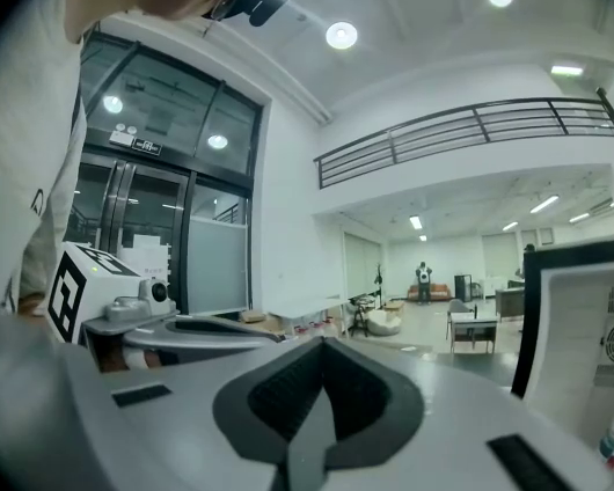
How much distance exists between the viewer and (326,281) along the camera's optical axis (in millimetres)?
3570

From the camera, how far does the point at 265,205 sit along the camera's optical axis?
8.578ft

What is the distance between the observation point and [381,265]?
6161mm

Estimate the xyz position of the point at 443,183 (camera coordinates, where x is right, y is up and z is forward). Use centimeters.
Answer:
(187.5, 89.6, 195.1)

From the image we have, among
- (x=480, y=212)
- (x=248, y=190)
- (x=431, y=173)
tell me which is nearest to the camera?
(x=431, y=173)

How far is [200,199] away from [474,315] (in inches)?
159.69

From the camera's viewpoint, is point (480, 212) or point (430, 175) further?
point (480, 212)

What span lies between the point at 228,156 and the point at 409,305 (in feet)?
23.417

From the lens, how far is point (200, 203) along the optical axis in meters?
2.279

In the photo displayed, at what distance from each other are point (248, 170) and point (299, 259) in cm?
177.8

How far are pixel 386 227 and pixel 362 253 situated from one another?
113.4 centimetres

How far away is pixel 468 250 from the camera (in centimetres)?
479.8

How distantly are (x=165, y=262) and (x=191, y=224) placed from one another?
0.585m

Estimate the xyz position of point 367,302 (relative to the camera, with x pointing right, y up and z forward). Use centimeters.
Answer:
(165.7, -158.2, 445.6)

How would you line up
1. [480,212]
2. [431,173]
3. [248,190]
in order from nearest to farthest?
[431,173] → [248,190] → [480,212]

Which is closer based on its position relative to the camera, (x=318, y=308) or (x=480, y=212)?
(x=318, y=308)

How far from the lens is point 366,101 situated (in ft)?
10.109

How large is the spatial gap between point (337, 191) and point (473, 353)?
3332 millimetres

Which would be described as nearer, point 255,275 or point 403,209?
point 255,275

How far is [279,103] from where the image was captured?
303.3 cm

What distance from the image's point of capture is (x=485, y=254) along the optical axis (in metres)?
4.405

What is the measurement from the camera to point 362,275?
17.209 feet

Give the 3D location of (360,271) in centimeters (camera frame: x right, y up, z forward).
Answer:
(166.5, -81.0, 519.5)
